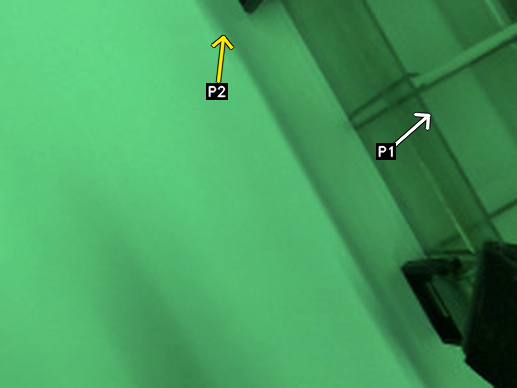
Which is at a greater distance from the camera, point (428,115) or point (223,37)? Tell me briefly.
Looks like point (223,37).
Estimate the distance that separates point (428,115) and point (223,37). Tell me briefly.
About 7.0 cm, straight-line.
